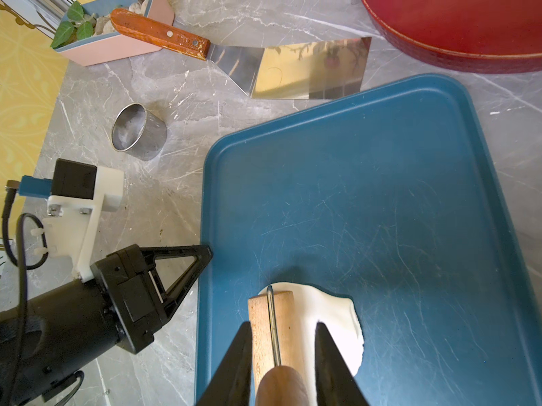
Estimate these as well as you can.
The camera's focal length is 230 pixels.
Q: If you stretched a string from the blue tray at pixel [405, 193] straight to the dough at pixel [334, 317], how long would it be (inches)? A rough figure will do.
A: Roughly 4 in
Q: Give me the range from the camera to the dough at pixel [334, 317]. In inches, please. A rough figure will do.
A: Roughly 7 in
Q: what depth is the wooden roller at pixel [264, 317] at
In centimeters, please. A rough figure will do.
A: Roughly 17 cm
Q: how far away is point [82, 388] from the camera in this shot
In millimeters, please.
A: Roughly 283 mm
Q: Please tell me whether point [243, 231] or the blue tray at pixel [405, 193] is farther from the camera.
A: Point [243, 231]
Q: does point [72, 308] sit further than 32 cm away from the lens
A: No
